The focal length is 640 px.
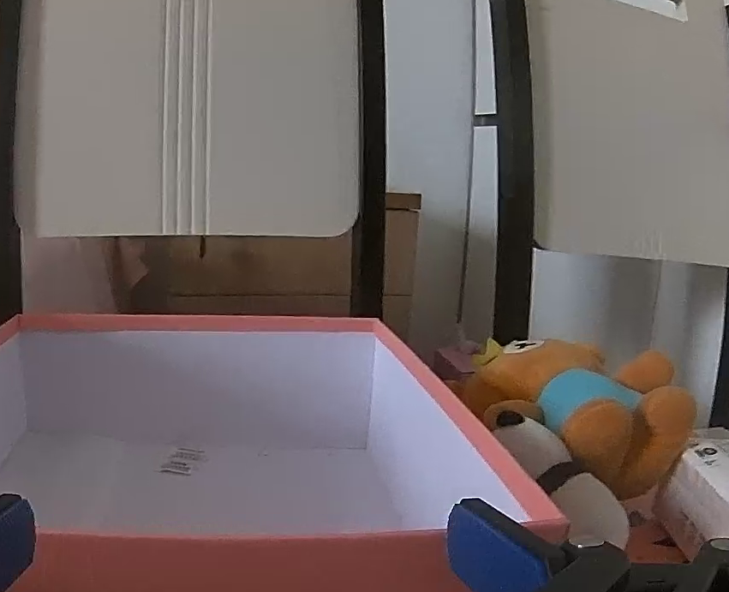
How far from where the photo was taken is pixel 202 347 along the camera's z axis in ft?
1.667

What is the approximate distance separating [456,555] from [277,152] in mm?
445

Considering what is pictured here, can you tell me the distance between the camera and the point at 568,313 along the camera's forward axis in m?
1.129

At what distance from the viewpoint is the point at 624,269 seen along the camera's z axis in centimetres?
95.7

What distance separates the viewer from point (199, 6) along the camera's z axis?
502mm

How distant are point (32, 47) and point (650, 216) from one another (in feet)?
1.987

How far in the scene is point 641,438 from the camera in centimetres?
35.7

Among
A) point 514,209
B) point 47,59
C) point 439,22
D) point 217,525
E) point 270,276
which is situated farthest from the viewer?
point 439,22

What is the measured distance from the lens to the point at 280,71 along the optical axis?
0.525m

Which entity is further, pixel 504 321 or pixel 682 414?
pixel 504 321

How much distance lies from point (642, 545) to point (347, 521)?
20.5cm

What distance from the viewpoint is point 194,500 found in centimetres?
44.0

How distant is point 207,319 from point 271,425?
0.342 ft

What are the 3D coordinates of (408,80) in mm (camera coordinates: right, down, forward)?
(115, -502, 1442)

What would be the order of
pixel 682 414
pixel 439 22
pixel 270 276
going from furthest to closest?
1. pixel 439 22
2. pixel 270 276
3. pixel 682 414

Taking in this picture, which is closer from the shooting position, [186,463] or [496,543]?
[496,543]

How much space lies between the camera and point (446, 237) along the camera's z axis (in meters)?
1.545

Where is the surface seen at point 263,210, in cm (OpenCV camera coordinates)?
(-8.4, -7.3, 53.5)

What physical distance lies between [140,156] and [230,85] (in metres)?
0.098

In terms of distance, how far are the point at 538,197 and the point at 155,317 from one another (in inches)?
14.07

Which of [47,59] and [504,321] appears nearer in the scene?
[47,59]

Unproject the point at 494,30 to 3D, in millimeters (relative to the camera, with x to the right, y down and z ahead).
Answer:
(134, -256, 577)

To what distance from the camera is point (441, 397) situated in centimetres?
36.8
